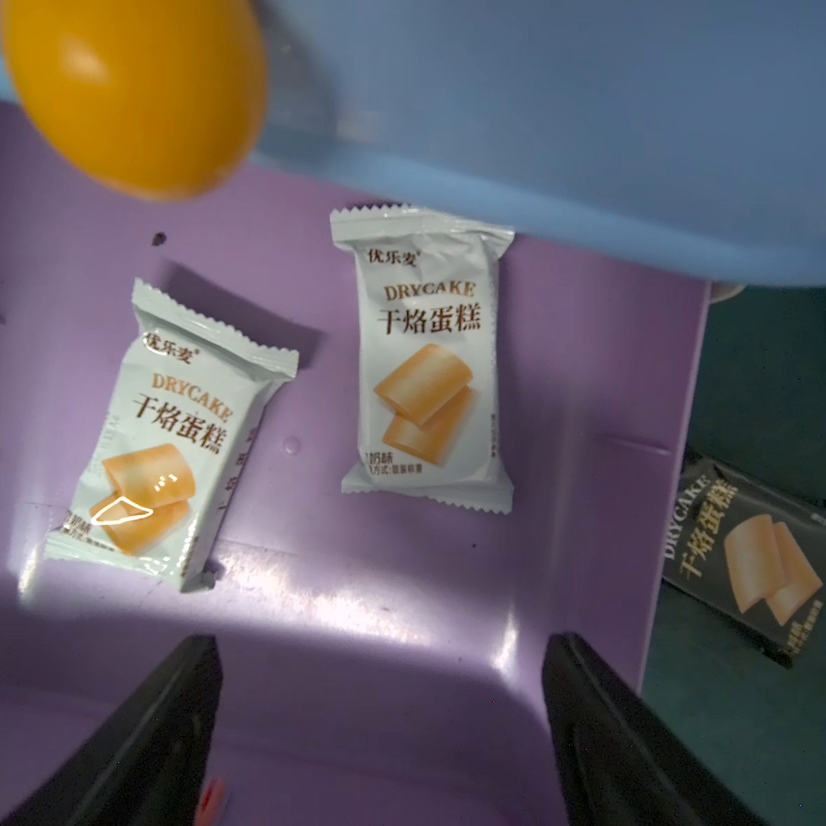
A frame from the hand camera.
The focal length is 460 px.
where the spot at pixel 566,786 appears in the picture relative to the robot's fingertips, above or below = below
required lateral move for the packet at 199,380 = left
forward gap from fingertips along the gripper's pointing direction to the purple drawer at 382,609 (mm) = 54
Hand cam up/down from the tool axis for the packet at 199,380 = up
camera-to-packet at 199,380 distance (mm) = 146
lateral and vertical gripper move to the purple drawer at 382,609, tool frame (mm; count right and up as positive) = 2, -43
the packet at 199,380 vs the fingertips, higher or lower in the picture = higher
